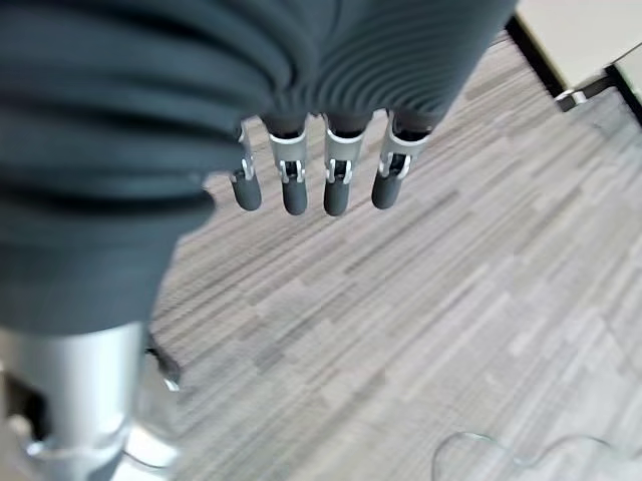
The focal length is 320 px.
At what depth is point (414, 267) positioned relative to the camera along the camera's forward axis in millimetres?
740

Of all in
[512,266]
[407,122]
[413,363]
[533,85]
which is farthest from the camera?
[533,85]

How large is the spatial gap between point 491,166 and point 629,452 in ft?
2.846

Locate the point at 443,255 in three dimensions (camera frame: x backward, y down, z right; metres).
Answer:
(-0.772, -0.002, 0.336)

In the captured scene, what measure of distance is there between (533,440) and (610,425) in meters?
0.295

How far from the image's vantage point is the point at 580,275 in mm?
905

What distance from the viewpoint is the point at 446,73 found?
84mm

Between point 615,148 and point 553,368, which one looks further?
point 615,148

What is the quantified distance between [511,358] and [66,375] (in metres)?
0.912

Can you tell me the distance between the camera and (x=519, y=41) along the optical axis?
40.00 inches

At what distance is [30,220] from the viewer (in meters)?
0.060

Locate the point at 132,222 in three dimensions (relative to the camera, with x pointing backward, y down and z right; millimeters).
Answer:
(-66, -7, -36)

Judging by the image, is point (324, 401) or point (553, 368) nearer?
point (324, 401)

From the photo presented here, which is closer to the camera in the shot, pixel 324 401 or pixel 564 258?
pixel 324 401

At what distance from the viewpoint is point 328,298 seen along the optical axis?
0.657 m

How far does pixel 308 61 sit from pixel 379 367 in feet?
2.183

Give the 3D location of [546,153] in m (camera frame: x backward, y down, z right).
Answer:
(-0.960, -0.309, 0.727)

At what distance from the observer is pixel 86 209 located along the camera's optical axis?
6.2 centimetres

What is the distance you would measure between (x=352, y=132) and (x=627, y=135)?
1550 mm

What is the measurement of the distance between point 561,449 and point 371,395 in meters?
0.537

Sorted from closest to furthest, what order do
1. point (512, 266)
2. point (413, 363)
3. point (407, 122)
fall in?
point (407, 122) → point (413, 363) → point (512, 266)

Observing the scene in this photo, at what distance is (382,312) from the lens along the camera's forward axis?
2.264 ft

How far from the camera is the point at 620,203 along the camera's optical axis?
3.381ft
